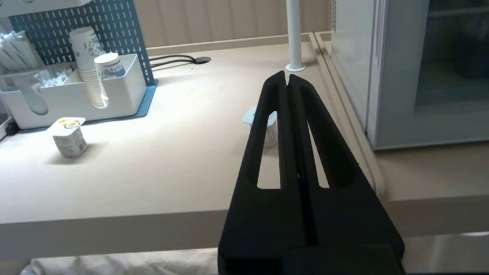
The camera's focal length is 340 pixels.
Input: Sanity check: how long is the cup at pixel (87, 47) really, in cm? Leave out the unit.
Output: 10.2
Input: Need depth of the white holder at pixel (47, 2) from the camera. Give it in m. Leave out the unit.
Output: 0.707
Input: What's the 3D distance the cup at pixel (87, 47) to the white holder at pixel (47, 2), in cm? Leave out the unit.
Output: 12.0
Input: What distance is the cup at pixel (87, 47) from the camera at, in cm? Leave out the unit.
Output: 78.3
